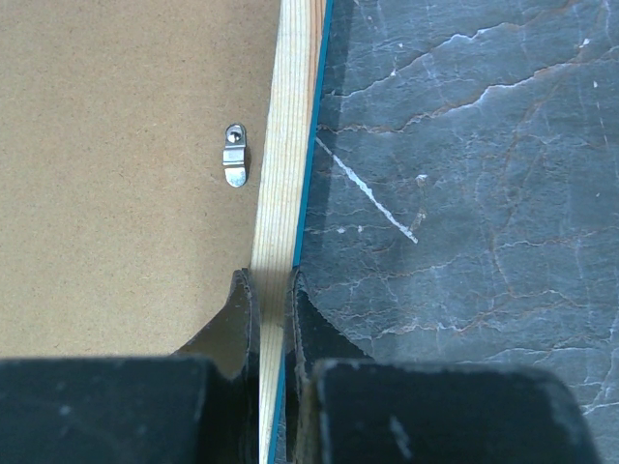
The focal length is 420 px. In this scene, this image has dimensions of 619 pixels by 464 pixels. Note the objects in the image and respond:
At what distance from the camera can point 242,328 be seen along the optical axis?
91 mm

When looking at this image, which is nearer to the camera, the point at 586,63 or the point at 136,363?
the point at 136,363

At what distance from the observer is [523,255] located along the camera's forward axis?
0.507ft

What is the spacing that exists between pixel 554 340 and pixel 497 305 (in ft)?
0.076

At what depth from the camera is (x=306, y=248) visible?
0.529ft

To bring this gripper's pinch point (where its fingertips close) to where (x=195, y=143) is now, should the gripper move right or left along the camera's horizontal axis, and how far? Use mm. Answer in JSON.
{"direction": "left", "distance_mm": 31}

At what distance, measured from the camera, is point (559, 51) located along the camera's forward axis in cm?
14.9

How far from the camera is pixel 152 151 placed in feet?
0.515

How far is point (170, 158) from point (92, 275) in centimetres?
5.7

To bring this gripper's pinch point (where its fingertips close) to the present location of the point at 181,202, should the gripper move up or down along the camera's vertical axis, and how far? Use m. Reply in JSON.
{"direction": "up", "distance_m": 0.029}

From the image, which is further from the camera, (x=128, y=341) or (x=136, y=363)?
(x=128, y=341)

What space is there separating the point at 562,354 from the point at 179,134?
0.162 m

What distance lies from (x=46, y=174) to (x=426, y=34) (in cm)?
15.4

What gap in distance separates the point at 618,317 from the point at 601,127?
6.6 centimetres

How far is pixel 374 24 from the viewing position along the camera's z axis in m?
0.153

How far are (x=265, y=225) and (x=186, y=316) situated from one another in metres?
0.054

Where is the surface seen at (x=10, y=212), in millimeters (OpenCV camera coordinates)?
(-123, -8, 162)

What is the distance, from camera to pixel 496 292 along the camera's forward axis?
6.15 inches

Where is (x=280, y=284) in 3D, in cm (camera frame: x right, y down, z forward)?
(-0.9, 1.6, 12.9)

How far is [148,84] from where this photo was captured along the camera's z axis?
0.510 feet

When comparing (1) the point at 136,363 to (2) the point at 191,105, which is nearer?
(1) the point at 136,363

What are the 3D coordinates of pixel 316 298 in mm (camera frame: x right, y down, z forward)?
(2, 26, 162)

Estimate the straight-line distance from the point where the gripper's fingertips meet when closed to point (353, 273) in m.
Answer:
0.031

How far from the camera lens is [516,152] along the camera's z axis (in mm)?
152

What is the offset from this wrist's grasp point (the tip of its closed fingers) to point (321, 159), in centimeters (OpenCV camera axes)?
(1.7, -4.5, 0.9)
